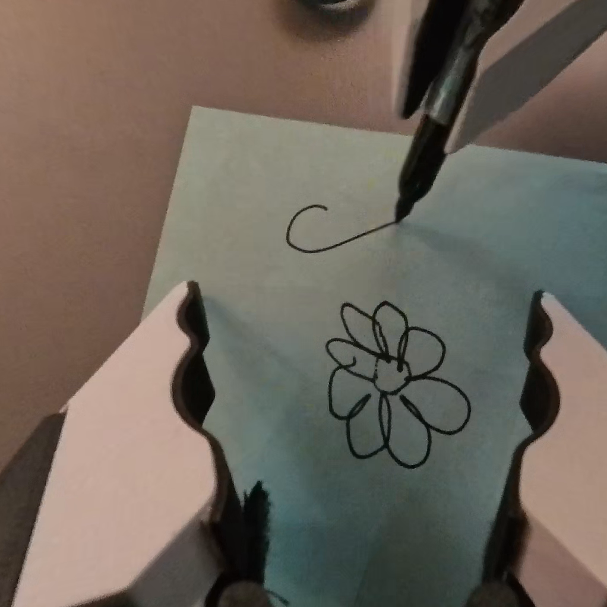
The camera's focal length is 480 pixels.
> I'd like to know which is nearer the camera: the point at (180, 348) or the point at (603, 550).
The point at (603, 550).
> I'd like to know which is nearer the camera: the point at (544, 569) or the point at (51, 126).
The point at (544, 569).
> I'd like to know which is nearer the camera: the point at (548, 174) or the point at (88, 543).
The point at (88, 543).
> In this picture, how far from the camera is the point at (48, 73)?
18.7 cm.
